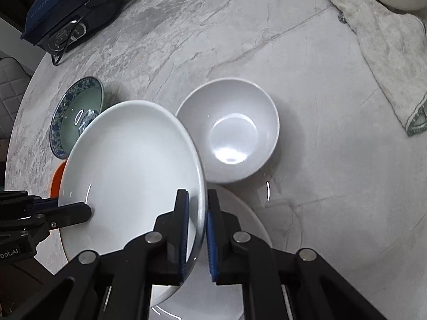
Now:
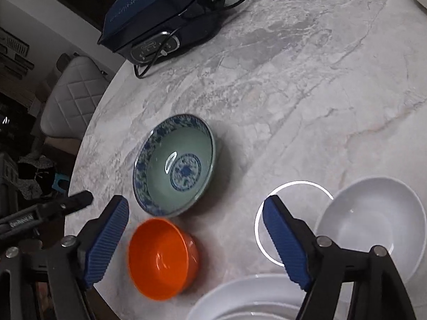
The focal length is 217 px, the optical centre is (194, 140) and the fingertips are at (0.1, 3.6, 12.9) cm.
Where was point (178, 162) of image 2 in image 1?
[83, 116]
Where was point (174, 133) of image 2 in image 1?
[79, 96]
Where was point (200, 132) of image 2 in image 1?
[95, 88]
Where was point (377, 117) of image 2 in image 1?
[235, 51]
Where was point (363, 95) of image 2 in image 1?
[224, 38]
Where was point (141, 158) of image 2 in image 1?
[55, 120]
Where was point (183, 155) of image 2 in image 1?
[86, 111]
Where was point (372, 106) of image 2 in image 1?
[232, 44]
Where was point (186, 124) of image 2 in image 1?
[86, 86]
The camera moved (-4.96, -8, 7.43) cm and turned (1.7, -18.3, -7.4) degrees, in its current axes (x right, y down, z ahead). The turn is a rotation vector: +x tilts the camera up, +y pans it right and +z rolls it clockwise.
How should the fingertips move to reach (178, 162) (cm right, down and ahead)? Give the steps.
In image 1: (83, 116)
Lens distortion: too large to triangulate
Depth by eye: about 33.7 cm
Right of the camera = (x - centre x) * depth / focal length = (178 - 194) * 33.7 / 217 = -2.5 cm
Down from the camera = (y - centre y) * depth / focal length = (162 - 140) * 33.7 / 217 = 3.4 cm
Offset = (right, down, depth) - fingertips = (-2.5, 3.4, 33.7) - (0.1, 3.6, 12.9) = (-2.6, -0.2, 20.8) cm
Between the fingers? no
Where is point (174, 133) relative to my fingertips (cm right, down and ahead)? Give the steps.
In image 1: (79, 96)
Lens distortion: too large to triangulate
Depth by eye: about 33.7 cm
Right of the camera = (x - centre x) * depth / focal length = (174 - 194) * 33.7 / 217 = -3.1 cm
Down from the camera = (y - centre y) * depth / focal length = (133 - 140) * 33.7 / 217 = -1.1 cm
Offset = (right, down, depth) - fingertips = (-3.1, -1.1, 33.7) - (0.1, 3.6, 12.9) = (-3.2, -4.7, 20.8) cm
Between the fingers? no
